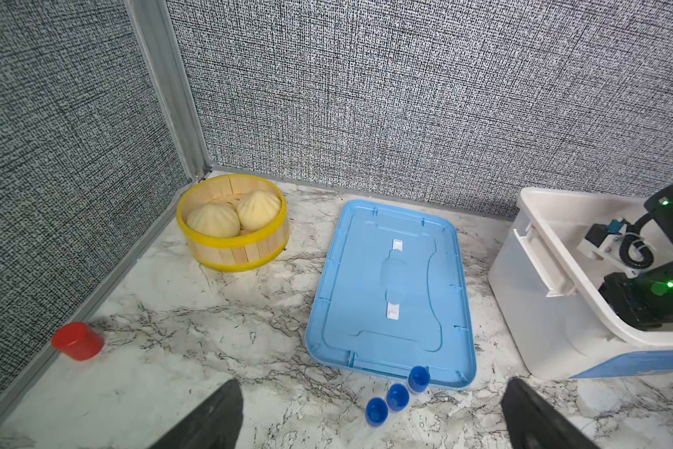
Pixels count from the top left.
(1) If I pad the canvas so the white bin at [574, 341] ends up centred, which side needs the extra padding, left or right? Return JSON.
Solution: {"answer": "right"}
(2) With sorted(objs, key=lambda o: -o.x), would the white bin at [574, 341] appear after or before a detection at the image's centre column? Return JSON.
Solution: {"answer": "before"}
